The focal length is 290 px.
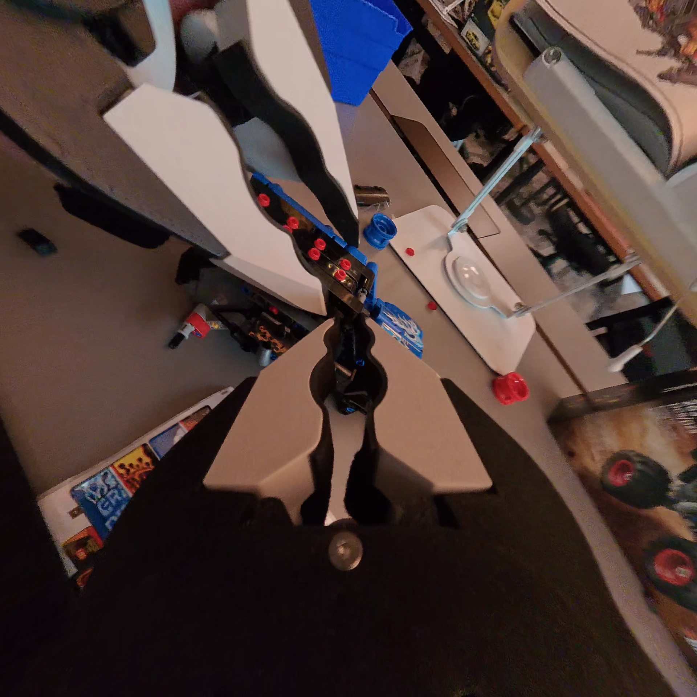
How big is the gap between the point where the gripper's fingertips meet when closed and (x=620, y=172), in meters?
0.238

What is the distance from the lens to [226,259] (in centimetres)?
9.7

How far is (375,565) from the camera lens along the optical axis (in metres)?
0.048

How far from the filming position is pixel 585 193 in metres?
1.339

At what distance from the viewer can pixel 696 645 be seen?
26.9 cm

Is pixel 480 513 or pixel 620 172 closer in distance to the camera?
pixel 480 513

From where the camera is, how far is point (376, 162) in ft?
1.291

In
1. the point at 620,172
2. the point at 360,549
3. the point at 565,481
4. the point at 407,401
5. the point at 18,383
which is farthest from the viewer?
the point at 565,481

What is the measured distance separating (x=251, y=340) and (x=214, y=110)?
4.45 inches

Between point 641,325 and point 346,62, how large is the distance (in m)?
1.251

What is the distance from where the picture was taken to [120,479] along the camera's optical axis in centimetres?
13.9

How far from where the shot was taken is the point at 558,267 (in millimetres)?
2814

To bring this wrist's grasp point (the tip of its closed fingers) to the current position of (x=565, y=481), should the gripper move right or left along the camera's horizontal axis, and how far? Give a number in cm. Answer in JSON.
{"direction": "right", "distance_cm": 22.6}

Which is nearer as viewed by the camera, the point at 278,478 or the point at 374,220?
the point at 278,478

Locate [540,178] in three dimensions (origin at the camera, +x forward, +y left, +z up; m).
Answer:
(3.190, -2.097, 1.855)

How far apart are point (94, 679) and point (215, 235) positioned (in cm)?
9.4

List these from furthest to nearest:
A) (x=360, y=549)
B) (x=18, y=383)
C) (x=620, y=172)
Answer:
(x=620, y=172)
(x=18, y=383)
(x=360, y=549)

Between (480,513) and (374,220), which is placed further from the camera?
(374,220)

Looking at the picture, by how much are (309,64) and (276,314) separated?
9.9 centimetres

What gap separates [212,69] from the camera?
0.099 m

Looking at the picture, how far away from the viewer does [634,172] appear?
0.208 meters

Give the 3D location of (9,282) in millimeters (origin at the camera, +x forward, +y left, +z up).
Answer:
(149, 173, 34)

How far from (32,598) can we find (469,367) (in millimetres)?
323

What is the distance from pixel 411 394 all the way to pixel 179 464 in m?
0.062

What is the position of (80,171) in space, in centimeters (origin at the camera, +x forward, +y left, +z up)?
(6.4, 5.9, 3.9)

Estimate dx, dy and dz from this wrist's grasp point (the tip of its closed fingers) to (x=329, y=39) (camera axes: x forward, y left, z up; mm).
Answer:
(169, 22, 325)

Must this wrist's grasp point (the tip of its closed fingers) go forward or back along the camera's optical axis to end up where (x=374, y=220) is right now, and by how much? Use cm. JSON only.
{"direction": "forward", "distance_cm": 15.6}
